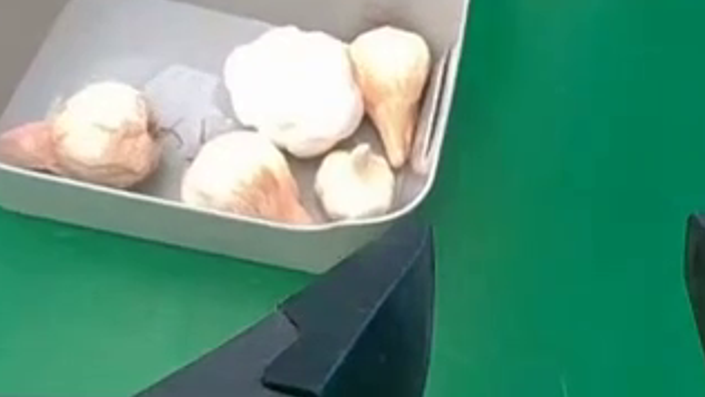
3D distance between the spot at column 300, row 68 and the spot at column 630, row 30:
208 millimetres
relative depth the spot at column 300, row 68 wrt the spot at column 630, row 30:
-86 millimetres
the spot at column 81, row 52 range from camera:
365 millimetres
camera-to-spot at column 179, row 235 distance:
311 millimetres
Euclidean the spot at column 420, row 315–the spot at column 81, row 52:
313 millimetres
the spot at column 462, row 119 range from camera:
366 millimetres
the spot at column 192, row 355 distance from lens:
311 millimetres
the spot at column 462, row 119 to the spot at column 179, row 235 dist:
146 millimetres
